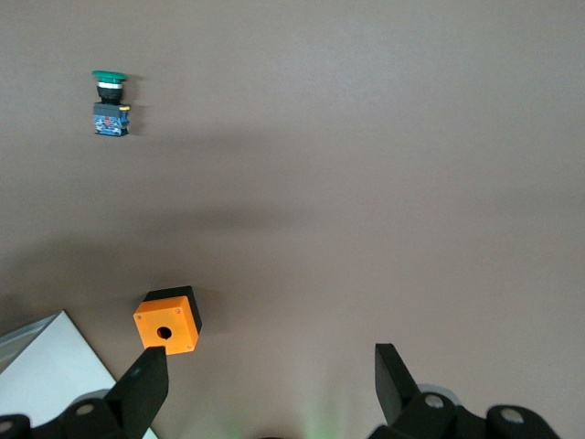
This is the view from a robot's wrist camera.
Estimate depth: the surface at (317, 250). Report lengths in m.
Looking through the camera, the surface at (317, 250) is about 0.554 m away.
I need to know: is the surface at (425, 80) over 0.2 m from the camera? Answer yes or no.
yes
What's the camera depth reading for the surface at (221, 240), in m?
Measured from the camera, the surface at (221, 240) is 0.543 m away.
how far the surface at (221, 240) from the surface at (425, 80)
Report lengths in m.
The estimated distance from the surface at (425, 80) to the surface at (221, 240) is 0.371 m.
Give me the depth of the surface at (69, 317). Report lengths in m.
As far as I can tell, the surface at (69, 317) is 0.573 m from the camera.
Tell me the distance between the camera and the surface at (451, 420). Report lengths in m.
The surface at (451, 420) appears at a camera distance of 0.096 m.
